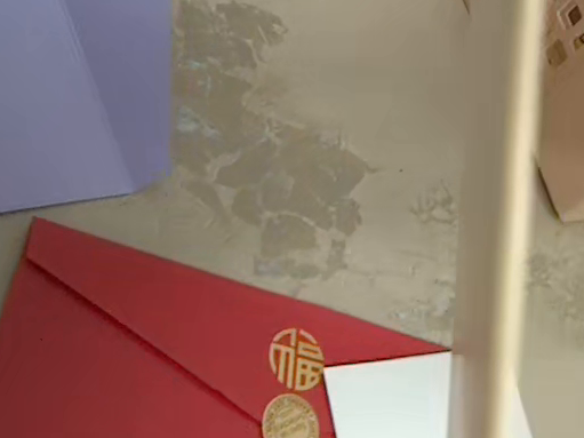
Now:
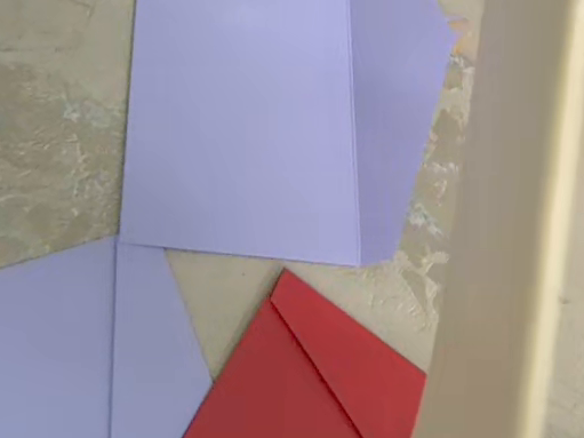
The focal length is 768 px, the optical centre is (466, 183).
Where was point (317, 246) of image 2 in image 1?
[70, 183]
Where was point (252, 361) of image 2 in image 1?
[23, 335]
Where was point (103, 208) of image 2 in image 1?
out of view
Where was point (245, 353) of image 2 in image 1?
[11, 329]
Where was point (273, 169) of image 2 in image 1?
out of view
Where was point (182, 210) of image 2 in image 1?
out of view
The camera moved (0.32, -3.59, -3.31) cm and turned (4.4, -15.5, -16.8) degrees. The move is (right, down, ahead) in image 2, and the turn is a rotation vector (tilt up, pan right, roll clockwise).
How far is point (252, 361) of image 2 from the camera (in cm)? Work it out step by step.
Same point in image 1: (23, 335)
Lens distortion: small, but non-square pixels can throw off triangulation
Depth ≈ 32.4 cm
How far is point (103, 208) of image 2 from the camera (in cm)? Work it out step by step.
Same point in image 1: out of view, so can't triangulate
Depth ≈ 31.5 cm
